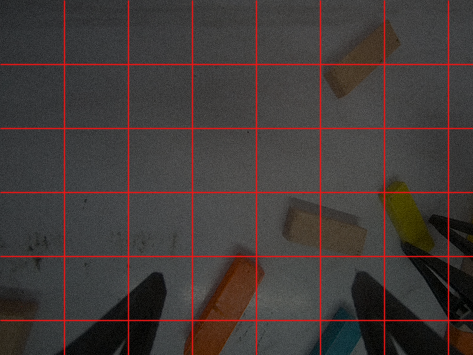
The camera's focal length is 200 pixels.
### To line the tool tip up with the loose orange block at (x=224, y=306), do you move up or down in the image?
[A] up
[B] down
B

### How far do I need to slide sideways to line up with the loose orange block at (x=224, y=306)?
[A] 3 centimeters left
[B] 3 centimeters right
A

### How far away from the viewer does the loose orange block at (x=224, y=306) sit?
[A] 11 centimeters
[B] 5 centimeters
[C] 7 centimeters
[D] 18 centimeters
D

